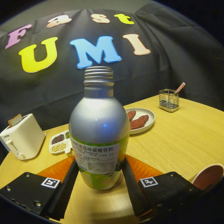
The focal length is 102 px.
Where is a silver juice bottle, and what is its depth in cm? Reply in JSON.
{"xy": [99, 124], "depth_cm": 7.9}
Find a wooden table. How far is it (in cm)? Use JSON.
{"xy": [184, 137], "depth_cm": 25.0}
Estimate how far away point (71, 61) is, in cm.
56.7
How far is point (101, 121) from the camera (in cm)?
8.0
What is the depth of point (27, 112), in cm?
56.2
